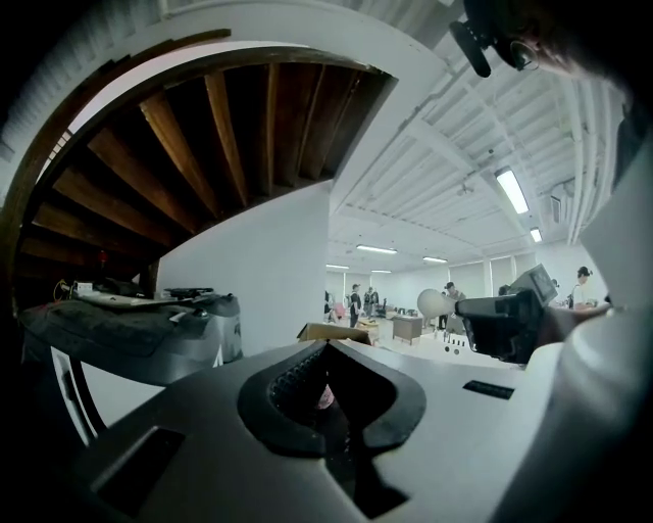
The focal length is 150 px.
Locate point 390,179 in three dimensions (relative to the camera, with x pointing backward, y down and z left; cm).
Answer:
(-180.1, -110.3, -85.8)

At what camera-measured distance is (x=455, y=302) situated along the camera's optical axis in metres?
0.201

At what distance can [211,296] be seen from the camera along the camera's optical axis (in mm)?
869

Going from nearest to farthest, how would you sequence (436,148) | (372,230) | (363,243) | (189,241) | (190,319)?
(190,319), (436,148), (189,241), (372,230), (363,243)

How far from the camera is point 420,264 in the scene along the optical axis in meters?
5.001

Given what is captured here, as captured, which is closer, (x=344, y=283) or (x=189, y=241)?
(x=189, y=241)

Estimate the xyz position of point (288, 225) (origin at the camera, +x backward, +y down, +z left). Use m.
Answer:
(-1.537, -0.388, 0.377)

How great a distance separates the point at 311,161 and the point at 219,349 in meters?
1.614

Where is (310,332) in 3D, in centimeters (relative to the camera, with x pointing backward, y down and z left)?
(-102.3, 48.5, 10.0)

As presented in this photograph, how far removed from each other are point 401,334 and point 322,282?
12.424 ft

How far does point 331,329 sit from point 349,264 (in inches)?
148.39

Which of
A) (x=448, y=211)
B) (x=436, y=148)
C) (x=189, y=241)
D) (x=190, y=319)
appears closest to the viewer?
(x=190, y=319)

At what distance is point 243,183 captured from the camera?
1138 mm

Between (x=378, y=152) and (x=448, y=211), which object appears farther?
(x=448, y=211)

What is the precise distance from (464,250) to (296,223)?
540.9 centimetres

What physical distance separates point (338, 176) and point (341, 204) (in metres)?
0.542

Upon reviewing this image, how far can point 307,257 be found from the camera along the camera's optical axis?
5.178 feet

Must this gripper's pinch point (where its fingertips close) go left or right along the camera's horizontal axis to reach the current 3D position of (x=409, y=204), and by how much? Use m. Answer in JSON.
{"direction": "right", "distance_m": 1.410}

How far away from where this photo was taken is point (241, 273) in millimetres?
1333

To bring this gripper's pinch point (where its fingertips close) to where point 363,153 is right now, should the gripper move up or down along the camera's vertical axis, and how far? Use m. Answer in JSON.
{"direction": "up", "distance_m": 1.032}

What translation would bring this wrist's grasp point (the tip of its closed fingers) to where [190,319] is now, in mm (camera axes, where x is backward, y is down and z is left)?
(-228, 104, 385)

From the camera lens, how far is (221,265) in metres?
1.278

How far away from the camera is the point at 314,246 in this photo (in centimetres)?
162.1

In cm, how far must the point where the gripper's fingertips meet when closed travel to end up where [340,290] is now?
483.8

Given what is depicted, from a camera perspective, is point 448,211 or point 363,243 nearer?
point 448,211

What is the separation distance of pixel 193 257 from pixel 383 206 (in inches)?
107.83

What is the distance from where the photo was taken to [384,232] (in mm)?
3367
